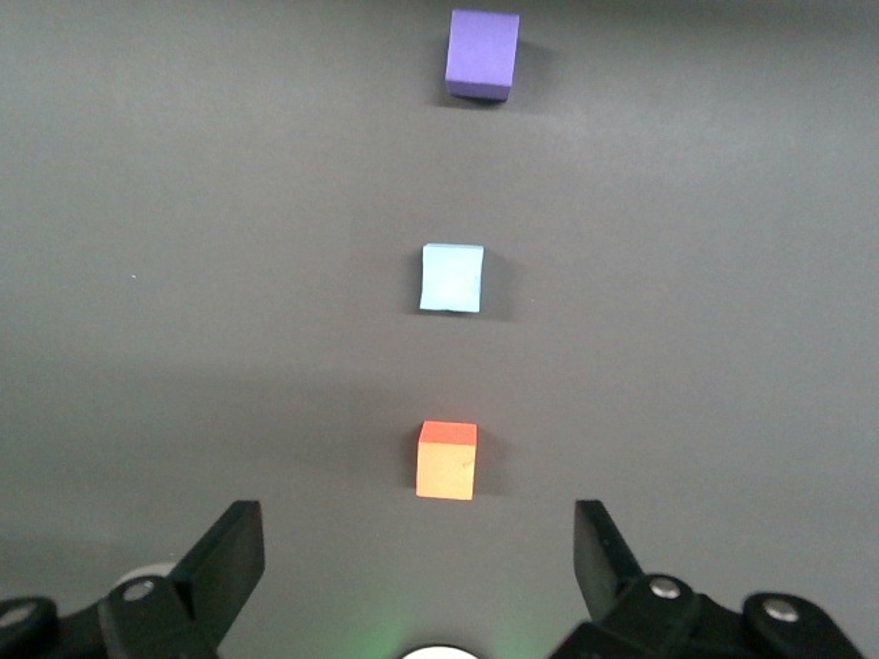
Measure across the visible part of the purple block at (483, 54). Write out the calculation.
True size ≈ 6.0 cm
Edge pixels: (448, 51), (513, 58)
Apparent size = √((513 - 448)² + (58 - 51)²) = 65 px
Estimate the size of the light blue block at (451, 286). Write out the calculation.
True size ≈ 6.7 cm
Edge pixels: (450, 311), (453, 245)
Apparent size = √((453 - 450)² + (311 - 245)²) = 66 px
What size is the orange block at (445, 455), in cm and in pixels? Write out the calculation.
True size ≈ 8.2 cm
Edge pixels: (443, 497), (448, 422)
Apparent size = √((448 - 443)² + (497 - 422)²) = 75 px
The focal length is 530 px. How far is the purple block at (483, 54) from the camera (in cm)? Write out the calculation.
Depth = focal length × true size / apparent size = 530 × 6.0 / 65 = 48.9 cm
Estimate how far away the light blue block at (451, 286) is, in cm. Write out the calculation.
Depth = focal length × true size / apparent size = 530 × 6.7 / 66 = 53.8 cm
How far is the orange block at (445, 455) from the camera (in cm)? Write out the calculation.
Depth = focal length × true size / apparent size = 530 × 8.2 / 75 = 57.9 cm
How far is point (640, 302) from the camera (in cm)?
57.0
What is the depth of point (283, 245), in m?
0.584
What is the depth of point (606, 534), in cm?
12.7
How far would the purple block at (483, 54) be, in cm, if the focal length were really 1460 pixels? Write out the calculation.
Depth = focal length × true size / apparent size = 1460 × 6.0 / 65 = 134.8 cm
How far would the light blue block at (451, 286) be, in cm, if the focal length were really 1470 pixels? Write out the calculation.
Depth = focal length × true size / apparent size = 1470 × 6.7 / 66 = 149.2 cm
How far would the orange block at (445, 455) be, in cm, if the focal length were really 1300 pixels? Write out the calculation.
Depth = focal length × true size / apparent size = 1300 × 8.2 / 75 = 142.1 cm
